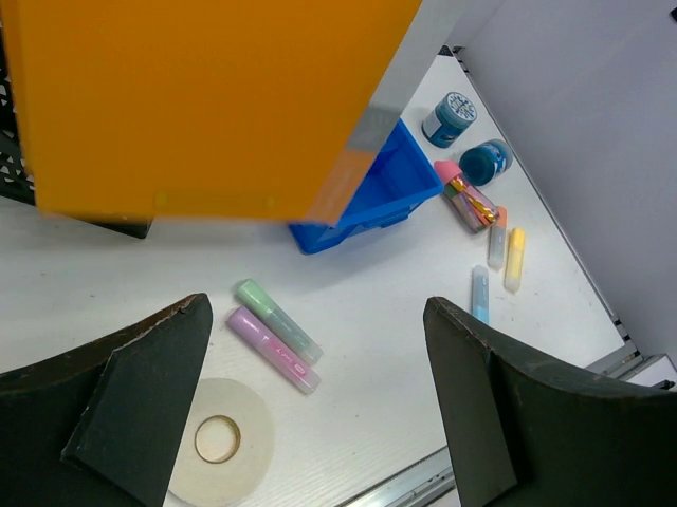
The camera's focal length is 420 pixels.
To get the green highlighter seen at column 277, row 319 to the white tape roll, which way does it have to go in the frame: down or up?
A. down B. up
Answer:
A
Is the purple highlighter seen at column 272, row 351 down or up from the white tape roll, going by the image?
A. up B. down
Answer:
A
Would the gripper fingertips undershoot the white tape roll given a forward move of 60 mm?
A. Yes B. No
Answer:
B
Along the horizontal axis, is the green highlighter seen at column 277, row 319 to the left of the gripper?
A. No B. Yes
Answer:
B
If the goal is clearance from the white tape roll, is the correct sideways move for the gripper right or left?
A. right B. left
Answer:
A
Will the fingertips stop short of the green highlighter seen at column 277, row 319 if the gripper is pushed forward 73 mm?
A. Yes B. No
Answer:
A
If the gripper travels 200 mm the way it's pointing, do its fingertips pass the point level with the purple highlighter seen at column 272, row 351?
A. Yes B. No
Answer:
A
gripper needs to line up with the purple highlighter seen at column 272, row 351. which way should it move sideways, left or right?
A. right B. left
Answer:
B
